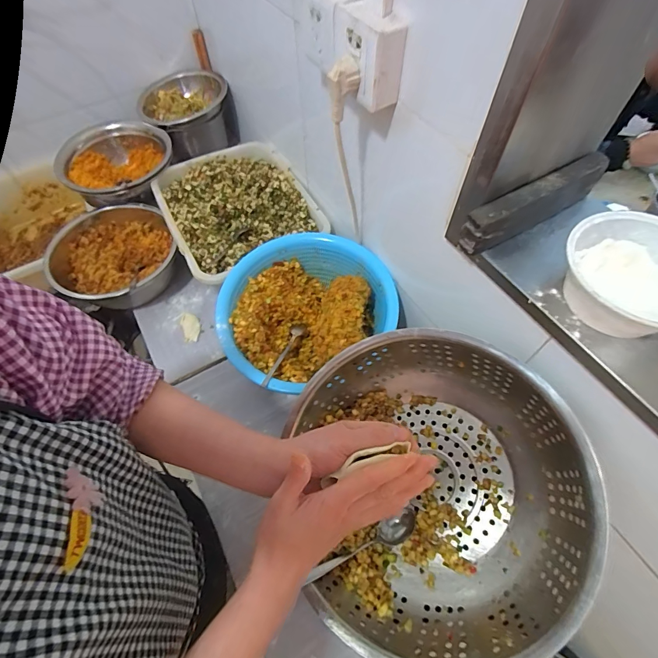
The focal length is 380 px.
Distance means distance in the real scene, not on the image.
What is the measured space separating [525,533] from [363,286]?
44.0 centimetres

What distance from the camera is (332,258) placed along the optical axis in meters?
0.763

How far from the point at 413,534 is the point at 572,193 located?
1.637ft

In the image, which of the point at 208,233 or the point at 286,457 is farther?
the point at 208,233

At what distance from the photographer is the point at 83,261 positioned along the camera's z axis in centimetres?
86.8

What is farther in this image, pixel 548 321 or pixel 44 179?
pixel 44 179

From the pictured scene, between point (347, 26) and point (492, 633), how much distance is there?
73.0cm

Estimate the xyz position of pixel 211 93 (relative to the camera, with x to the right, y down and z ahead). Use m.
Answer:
(-0.336, -0.673, 1.089)

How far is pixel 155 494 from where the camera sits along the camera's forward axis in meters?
0.386

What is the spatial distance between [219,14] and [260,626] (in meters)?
1.251

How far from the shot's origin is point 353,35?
0.434m

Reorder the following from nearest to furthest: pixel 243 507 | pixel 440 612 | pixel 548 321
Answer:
1. pixel 548 321
2. pixel 440 612
3. pixel 243 507

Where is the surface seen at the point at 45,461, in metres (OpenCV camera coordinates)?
(-0.203, 0.095, 0.272)

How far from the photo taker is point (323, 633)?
567 mm

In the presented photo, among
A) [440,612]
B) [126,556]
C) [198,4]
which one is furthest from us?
[198,4]

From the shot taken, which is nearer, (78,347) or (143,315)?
(78,347)

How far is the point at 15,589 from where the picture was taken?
0.719 feet

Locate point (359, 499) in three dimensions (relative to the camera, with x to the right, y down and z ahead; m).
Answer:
(0.027, 0.151, 0.336)

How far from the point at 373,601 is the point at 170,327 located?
0.635m

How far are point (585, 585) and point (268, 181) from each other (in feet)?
2.951

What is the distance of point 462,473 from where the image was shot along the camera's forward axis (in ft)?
1.829

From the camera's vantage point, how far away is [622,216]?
1.336 feet

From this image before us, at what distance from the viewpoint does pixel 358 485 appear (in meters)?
0.331
